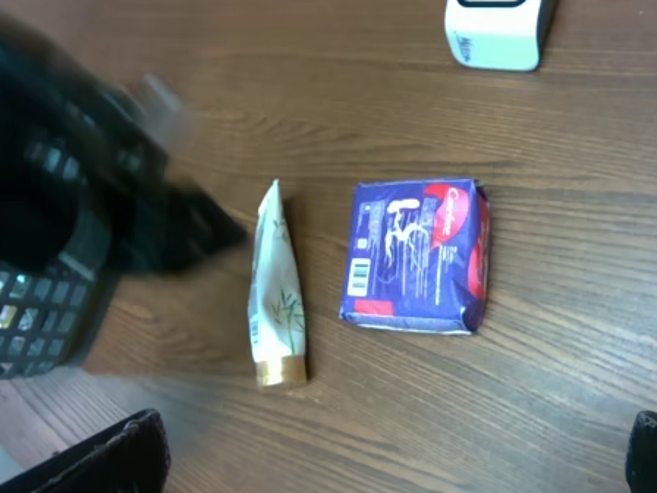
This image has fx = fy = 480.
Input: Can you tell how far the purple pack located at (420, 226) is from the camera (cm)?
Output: 40.2 cm
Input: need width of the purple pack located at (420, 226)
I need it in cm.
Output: 12.3 cm
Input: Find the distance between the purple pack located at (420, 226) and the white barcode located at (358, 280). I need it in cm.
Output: 7.4 cm
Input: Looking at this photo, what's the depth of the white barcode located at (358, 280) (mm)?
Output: 423 mm
